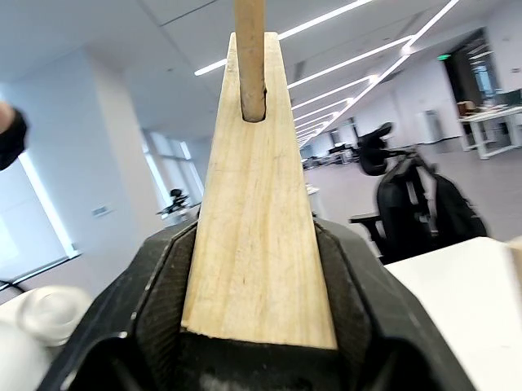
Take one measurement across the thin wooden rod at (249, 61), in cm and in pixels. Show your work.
Physical size ≈ 1.0 cm
Edges: (238, 61), (263, 61)
Size in the image = 263 - 238 = 25 px
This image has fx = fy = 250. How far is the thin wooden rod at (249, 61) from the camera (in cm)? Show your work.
Distance from the camera = focal length × physical size / size in the image = 250 × 1.0 / 25 = 10.0 cm
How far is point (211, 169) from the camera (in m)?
0.099
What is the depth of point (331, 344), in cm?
6.2
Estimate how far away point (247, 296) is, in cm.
7.0
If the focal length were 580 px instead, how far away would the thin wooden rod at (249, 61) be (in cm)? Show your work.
Distance from the camera = focal length × physical size / size in the image = 580 × 1.0 / 25 = 23.2 cm
